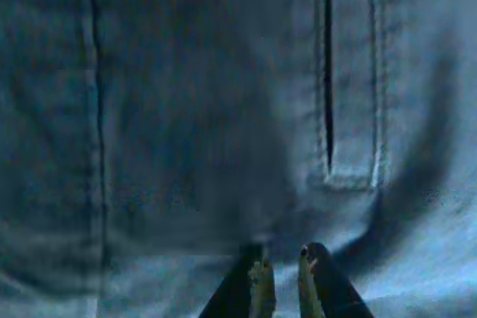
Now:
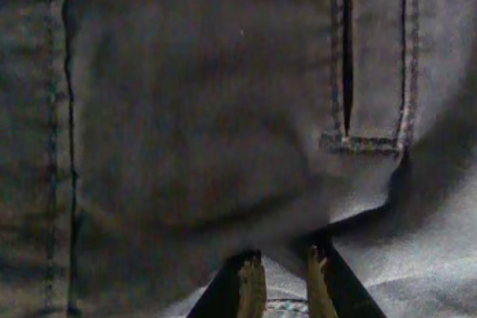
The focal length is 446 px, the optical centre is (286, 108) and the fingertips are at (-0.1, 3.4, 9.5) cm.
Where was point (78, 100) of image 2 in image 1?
[107, 149]
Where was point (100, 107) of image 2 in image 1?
[125, 155]
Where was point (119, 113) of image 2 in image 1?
[141, 160]
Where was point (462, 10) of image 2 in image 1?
[423, 72]
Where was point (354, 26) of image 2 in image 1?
[334, 85]
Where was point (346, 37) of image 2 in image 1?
[328, 94]
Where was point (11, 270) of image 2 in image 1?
[53, 289]
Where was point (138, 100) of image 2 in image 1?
[156, 149]
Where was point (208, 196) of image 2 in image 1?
[214, 228]
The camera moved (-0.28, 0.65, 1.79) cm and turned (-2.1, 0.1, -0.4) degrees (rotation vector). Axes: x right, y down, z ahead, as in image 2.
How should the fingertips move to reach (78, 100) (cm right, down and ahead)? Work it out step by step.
Same point in image 1: (107, 149)
Lens distortion: small
Corrected for the turn = (107, 149) rotated by (2.1, -0.1, 0.4) degrees = (106, 131)
Shift in y = 131 - 100 = 31 px
Pixels from centre = 131 - 108 = 23 px
Depth = (focal length * move down - pixels from centre * move ahead) / shift = (446 * 0.65 - 23 * 1.79) / 31 = (289.9 - 41.17) / 31 = 248.73 / 31 = 8.0 cm
Right of the camera = (x - centre x) * depth / focal length = (78 - 286) * 8.0 / 446 = -3.7 cm
Down from the camera = (y - centre y) * depth / focal length = (100 - 108) * 8.0 / 446 = -0.1 cm
From the fingertips = (right, down, depth) - fingertips = (-3.7, -0.1, 8.0) - (-0.1, 3.4, 9.5) = (-3.6, -3.5, -1.5) cm
Between the fingers? no
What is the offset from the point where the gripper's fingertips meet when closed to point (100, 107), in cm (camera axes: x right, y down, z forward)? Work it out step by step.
Same point in image 1: (125, 155)
Lens distortion: small
Corrected for the turn = (125, 155) rotated by (2.1, -0.1, 0.4) degrees = (124, 137)
Shift in y = 137 - 107 = 30 px
Pixels from centre = 137 - 108 = 29 px
Depth = (focal length * move down - pixels from centre * move ahead) / shift = (446 * 0.65 - 29 * 1.79) / 30 = (289.9 - 51.91) / 30 = 237.99 / 30 = 7.9 cm
Right of the camera = (x - centre x) * depth / focal length = (100 - 286) * 7.9 / 446 = -3.3 cm
Down from the camera = (y - centre y) * depth / focal length = (107 - 108) * 7.9 / 446 = 0.0 cm
From the fingertips = (right, down, depth) - fingertips = (-3.3, 0.0, 7.9) - (-0.1, 3.4, 9.5) = (-3.2, -3.4, -1.6) cm
Between the fingers? no
